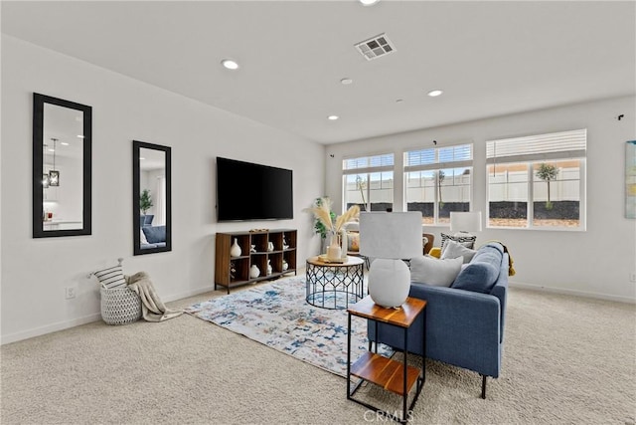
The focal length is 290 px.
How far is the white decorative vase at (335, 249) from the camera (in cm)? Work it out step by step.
Opposite edges: (334, 233), (334, 262)
Real size ≈ 34.9 cm
Size in the image = 262 - 233 = 29 px
Depth = focal length × real size / size in the image = 290 × 34.9 / 29 = 349.0 cm
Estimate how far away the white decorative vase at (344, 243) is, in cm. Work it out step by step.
Opposite edges: (343, 229), (344, 261)
Real size ≈ 40.6 cm
Size in the image = √((344 - 343)² + (261 - 229)²) = 32 px
Depth = focal length × real size / size in the image = 290 × 40.6 / 32 = 367.9 cm
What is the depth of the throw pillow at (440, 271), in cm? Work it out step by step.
Opposite edges: (410, 266), (461, 268)
Real size ≈ 37.7 cm
Size in the image = √((461 - 410)² + (268 - 266)²) = 51 px
Depth = focal length × real size / size in the image = 290 × 37.7 / 51 = 214.4 cm
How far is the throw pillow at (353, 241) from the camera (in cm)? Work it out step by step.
Opposite edges: (353, 231), (353, 251)
Real size ≈ 38.9 cm
Size in the image = 251 - 231 = 20 px
Depth = focal length × real size / size in the image = 290 × 38.9 / 20 = 564.0 cm
